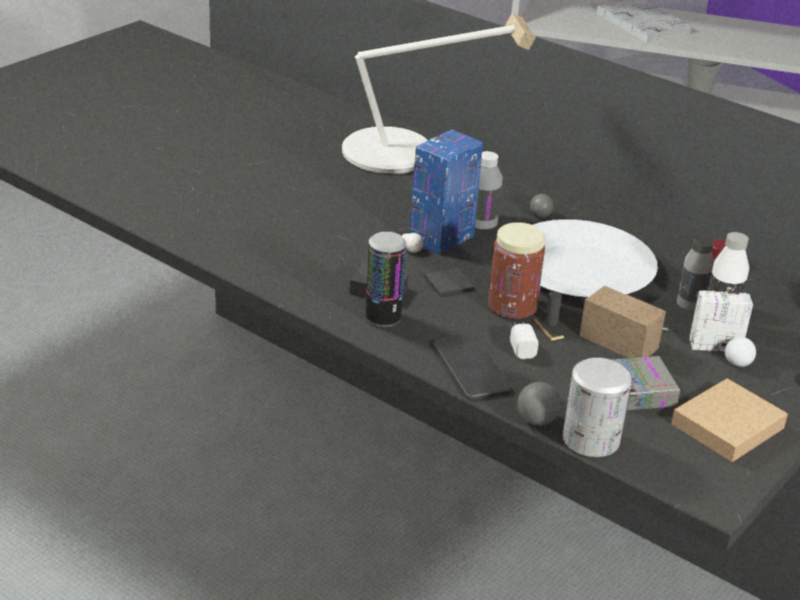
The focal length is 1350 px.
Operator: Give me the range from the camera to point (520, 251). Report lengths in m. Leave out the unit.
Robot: 1.94
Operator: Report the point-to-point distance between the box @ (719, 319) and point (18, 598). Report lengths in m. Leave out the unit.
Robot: 1.51
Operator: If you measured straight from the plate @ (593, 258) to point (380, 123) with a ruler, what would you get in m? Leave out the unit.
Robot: 0.48
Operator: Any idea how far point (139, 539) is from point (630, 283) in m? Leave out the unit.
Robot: 1.27
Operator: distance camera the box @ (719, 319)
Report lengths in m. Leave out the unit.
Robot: 1.93
